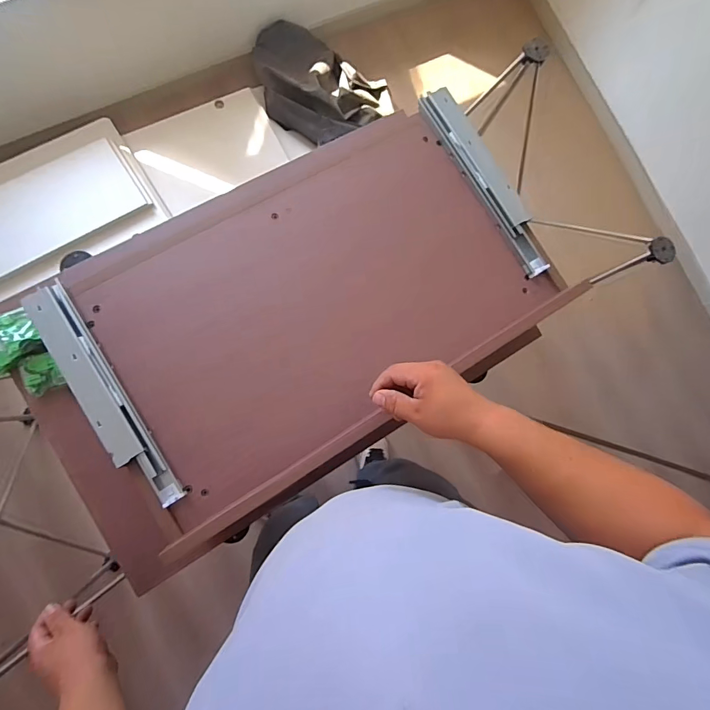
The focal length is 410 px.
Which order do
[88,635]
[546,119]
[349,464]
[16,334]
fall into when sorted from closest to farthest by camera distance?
[88,635] → [16,334] → [349,464] → [546,119]

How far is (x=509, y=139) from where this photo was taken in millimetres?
1177

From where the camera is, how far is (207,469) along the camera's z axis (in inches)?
25.11

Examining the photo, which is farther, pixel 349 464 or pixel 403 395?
pixel 349 464

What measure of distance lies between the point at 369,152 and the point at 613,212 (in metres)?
1.78

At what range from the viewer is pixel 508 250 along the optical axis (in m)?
0.71

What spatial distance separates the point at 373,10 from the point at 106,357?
2.38m

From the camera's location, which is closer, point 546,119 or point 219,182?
point 219,182

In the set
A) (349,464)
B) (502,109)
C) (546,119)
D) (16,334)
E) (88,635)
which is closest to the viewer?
(88,635)

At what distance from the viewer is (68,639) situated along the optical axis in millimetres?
549

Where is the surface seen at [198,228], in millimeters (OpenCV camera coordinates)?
(-252, -203, 659)

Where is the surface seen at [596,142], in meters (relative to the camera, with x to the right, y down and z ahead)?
(1.153, -1.016, 1.954)

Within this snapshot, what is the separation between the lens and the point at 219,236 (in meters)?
0.68

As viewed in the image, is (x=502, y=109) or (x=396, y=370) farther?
(x=502, y=109)

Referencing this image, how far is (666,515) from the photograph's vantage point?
0.36 metres

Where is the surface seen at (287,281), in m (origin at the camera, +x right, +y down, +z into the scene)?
(-0.126, -0.136, 0.759)

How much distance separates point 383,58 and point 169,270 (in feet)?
7.39

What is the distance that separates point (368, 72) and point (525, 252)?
2122 millimetres

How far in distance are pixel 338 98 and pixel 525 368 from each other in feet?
4.38

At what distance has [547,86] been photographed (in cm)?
199.9

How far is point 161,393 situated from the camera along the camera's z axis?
0.62 m

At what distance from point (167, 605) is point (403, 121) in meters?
1.46

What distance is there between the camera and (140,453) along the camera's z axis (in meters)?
0.58
